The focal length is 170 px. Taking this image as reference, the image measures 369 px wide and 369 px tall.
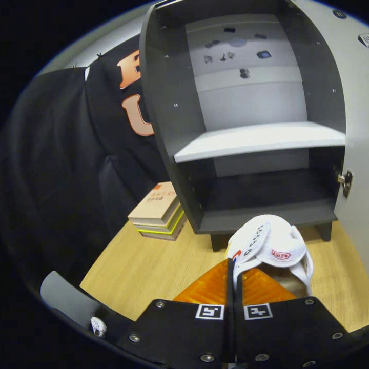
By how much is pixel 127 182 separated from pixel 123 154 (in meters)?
0.20

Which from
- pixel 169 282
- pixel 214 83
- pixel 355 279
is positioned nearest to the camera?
pixel 355 279

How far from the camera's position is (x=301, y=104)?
15.10 inches

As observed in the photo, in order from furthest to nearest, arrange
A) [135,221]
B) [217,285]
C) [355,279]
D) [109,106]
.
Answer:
[109,106] > [135,221] > [355,279] > [217,285]

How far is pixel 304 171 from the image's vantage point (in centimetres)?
43.5

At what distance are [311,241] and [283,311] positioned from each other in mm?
383

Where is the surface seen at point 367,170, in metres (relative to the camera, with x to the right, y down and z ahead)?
(0.253, -0.029, 0.130)

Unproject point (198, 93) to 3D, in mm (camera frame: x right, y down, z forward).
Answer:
(23, -344, 483)

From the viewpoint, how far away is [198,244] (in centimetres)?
45.8

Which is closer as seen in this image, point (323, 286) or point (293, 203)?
point (323, 286)

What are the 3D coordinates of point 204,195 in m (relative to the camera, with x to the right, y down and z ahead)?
(0.052, 0.032, 0.441)

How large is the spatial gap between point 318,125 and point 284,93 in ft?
0.61

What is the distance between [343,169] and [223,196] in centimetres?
32.0

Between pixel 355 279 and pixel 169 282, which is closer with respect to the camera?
pixel 355 279

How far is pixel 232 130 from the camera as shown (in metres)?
0.45

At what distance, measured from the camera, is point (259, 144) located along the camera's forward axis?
0.830 ft

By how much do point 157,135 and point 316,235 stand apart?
452 mm

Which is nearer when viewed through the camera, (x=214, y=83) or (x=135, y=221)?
(x=214, y=83)

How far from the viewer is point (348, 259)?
0.20m

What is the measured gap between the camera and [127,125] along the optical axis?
82.7cm

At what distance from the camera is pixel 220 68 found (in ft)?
1.38

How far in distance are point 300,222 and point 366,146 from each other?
8.42 inches

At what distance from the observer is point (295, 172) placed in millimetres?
448
